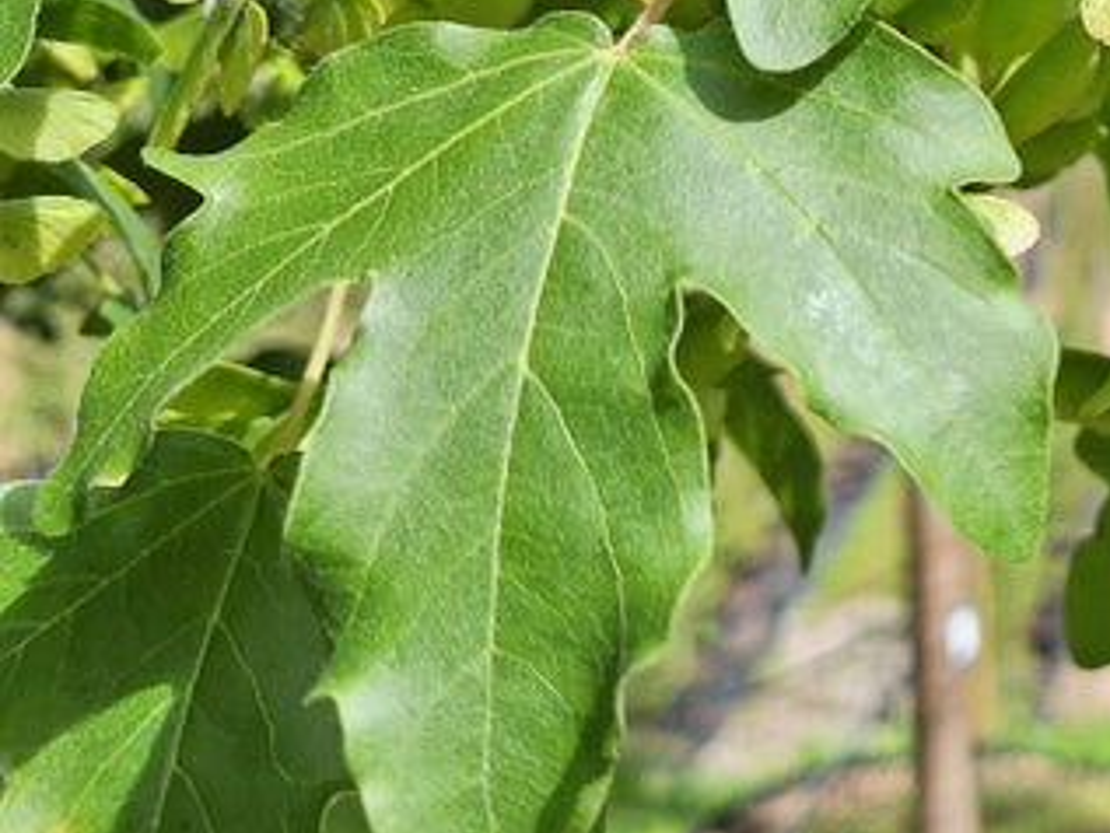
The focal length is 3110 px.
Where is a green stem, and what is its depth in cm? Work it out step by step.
Location: (309, 376)
Endpoints: (274, 460), (344, 285)
Apparent span = sqrt((344 - 274)^2 + (460 - 285)^2) = 188 px
Actual span: about 2.0 cm
Distance from the camera = focal length * actual span / apparent span = 3110 * 2.0 / 188 = 33.1 cm
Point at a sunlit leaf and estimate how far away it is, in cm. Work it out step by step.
Location: (569, 376)
Endpoints: (330, 607), (919, 54)
Apparent span = sqrt((919 - 330)^2 + (607 - 54)^2) = 808 px
Actual span: about 7.9 cm
Distance from the camera = focal length * actual span / apparent span = 3110 * 7.9 / 808 = 30.4 cm
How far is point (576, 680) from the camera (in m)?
0.30
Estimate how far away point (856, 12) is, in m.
0.31
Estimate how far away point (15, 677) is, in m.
0.32
